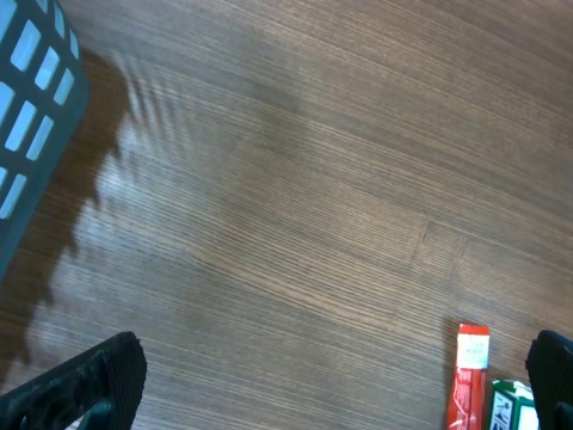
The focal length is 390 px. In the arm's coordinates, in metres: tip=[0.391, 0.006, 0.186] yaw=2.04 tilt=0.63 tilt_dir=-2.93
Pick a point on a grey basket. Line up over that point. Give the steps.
Grey basket: pixel (20, 77)
Where the gripper would land: (288, 300)
Offset right in the image ~ -0.140 m
Offset up in the image ~ 0.115 m
Image right, in the arm's axes = (cos(yaw), sin(yaw)) = (cos(2.04), sin(2.04)) = (-0.452, 0.892)
Image up, in the arm's axes = (-sin(yaw), cos(yaw)) = (-0.892, -0.452)
Move = offset right * image right + offset up * image up = -0.140 * (-0.452, 0.892) + 0.115 * (-0.892, -0.452) = (-0.039, -0.177) m
Target = tip + move = (0.391, 0.006) + (-0.039, -0.177) = (0.352, -0.171) m
Distance to move = sqrt((-0.039)**2 + (-0.177)**2) = 0.181 m
Already lined up (within 0.02 m)? 0.181 >= 0.02, so no
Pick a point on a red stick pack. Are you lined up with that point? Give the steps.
Red stick pack: pixel (469, 387)
Where the gripper would land: (288, 300)
Offset right in the image ~ 0.141 m
Offset up in the image ~ -0.067 m
Image right, in the arm's axes = (cos(yaw), sin(yaw)) = (cos(2.04), sin(2.04)) = (-0.452, 0.892)
Image up, in the arm's axes = (-sin(yaw), cos(yaw)) = (-0.892, -0.452)
Move = offset right * image right + offset up * image up = 0.141 * (-0.452, 0.892) + (-0.067) * (-0.892, -0.452) = (-0.004, 0.156) m
Target = tip + move = (0.391, 0.006) + (-0.004, 0.156) = (0.387, 0.162) m
Distance to move = sqrt((-0.004)**2 + 0.156**2) = 0.156 m
Lined up (within 0.02 m)? 0.156 >= 0.02, so no
